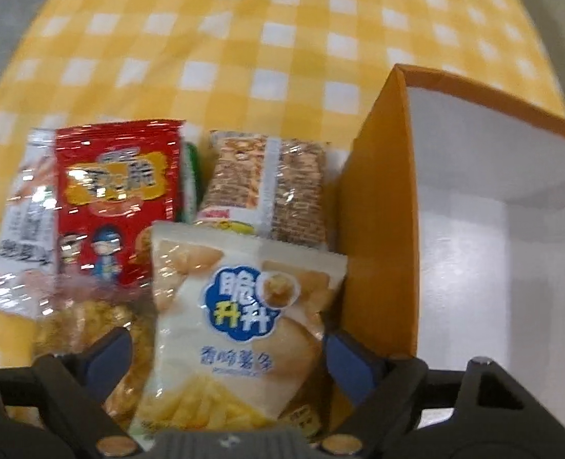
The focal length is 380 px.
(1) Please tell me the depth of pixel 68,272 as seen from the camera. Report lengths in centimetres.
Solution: Approx. 21.6 cm.
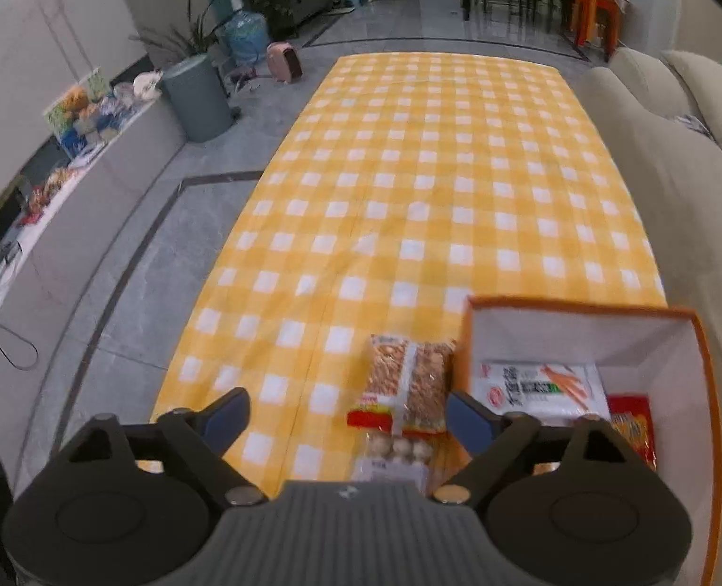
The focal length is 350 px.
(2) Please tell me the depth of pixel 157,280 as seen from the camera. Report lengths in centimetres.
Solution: Approx. 100.3 cm.
